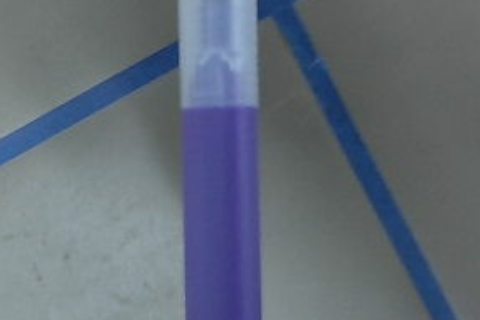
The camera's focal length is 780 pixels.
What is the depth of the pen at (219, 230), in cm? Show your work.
Actual span: about 1.5 cm
Endpoints: (185, 231), (259, 230)
Span in pixels = sqrt((259 - 185)^2 + (231 - 230)^2) = 74 px
Distance = focal length * actual span / span in pixels = 780 * 1.5 / 74 = 15.8 cm
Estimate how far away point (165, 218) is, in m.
0.349
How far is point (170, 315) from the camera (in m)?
0.353
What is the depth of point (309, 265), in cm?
35.1
